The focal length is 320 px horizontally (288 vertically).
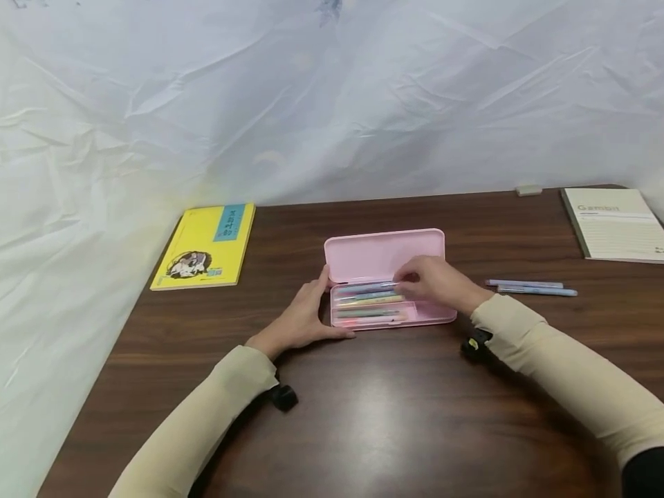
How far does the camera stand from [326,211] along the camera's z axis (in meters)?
0.751

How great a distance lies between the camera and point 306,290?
52.8 centimetres

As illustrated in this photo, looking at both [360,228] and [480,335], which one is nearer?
[480,335]

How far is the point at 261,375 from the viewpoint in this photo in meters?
0.427

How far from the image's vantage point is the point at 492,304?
15.24 inches

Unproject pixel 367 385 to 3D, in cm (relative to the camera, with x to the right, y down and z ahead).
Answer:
(5.2, 21.6, 45.6)

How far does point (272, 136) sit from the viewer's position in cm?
59.0

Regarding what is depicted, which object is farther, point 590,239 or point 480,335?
point 590,239

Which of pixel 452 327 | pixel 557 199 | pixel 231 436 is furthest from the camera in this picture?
pixel 557 199

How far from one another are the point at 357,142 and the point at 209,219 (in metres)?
0.384

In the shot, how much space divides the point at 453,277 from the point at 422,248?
0.106 metres

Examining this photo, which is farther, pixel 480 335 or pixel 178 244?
pixel 178 244

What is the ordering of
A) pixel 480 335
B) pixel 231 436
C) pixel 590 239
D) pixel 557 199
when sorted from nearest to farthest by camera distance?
1. pixel 480 335
2. pixel 231 436
3. pixel 590 239
4. pixel 557 199

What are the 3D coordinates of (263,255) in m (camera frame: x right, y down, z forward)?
(-0.140, 0.014, 0.672)

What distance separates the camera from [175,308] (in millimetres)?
600

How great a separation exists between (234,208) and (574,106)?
0.697 m

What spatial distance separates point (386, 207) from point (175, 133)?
17.64 inches

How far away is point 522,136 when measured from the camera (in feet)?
1.885

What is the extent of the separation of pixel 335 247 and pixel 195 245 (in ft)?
1.056

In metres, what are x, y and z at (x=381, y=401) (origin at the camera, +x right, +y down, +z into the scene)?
(0.068, 0.232, 0.438)

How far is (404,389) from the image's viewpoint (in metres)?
0.445

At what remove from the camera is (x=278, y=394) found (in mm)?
438

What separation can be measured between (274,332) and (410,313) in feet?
0.709
